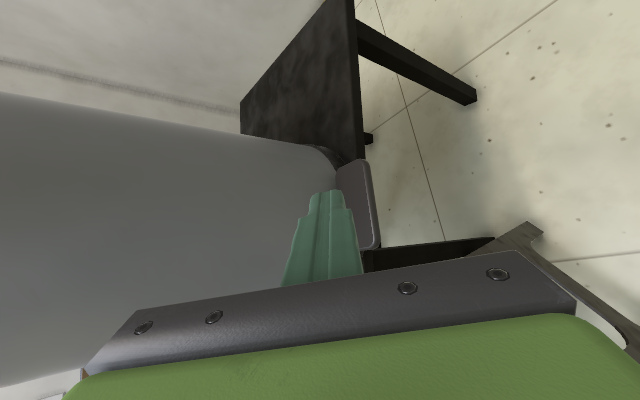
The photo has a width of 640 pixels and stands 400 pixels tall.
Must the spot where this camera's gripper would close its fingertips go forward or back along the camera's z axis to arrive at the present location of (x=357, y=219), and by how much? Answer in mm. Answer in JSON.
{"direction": "forward", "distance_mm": 93}

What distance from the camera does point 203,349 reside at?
2.42 inches

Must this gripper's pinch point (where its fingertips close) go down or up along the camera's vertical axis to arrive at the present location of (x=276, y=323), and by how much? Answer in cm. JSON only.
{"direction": "down", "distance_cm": 2.4}

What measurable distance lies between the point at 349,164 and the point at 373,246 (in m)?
0.09

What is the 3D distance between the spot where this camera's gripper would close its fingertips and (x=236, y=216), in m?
0.10

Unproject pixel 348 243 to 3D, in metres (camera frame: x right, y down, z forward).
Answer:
(0.012, 0.018, 0.112)

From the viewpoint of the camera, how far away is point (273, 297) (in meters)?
0.07

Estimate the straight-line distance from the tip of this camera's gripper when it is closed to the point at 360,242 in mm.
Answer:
102

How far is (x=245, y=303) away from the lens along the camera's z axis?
0.07 m

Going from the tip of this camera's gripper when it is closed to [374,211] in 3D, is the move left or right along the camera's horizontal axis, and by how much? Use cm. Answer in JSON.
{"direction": "right", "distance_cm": 4.7}

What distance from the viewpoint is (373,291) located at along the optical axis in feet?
0.22

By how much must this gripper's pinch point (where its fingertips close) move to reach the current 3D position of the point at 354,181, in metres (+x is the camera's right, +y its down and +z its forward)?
(0.030, -0.025, 0.098)

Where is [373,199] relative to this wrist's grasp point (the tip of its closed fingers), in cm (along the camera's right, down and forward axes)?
(4.7, -0.6, 8.3)

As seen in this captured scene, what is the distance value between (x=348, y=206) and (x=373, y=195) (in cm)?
3.3

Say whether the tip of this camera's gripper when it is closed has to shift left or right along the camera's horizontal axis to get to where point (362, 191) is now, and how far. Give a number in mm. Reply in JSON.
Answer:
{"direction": "right", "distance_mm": 37}

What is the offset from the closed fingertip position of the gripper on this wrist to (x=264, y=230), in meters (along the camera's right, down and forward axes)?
(-0.059, 0.024, 0.066)

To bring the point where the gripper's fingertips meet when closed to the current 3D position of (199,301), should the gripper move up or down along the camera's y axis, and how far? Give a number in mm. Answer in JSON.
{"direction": "down", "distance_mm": 25}

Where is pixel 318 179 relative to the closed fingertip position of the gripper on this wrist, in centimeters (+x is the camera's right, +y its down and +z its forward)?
(-0.8, -2.9, 12.4)

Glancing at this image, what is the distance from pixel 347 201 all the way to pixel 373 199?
33mm

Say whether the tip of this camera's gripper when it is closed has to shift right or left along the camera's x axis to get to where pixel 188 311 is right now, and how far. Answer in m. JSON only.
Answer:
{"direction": "left", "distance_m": 0.044}
